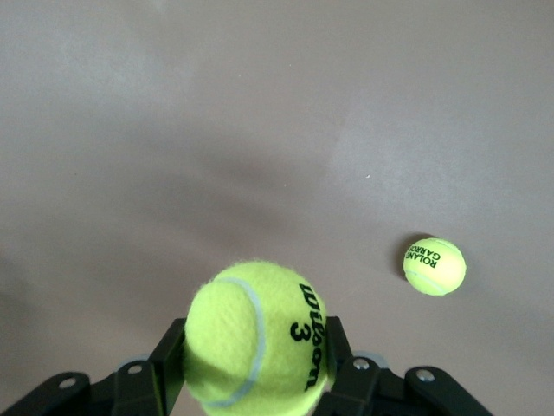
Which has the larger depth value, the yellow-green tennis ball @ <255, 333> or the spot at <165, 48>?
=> The spot at <165, 48>.
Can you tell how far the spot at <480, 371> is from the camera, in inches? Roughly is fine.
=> Estimated at 17 in.
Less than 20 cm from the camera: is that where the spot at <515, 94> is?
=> No
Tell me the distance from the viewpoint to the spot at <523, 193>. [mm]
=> 407 mm from the camera.
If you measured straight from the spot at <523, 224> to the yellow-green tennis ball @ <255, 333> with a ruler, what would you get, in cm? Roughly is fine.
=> It comes to 43 cm.
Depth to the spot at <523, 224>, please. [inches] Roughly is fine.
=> The depth is 16 in.
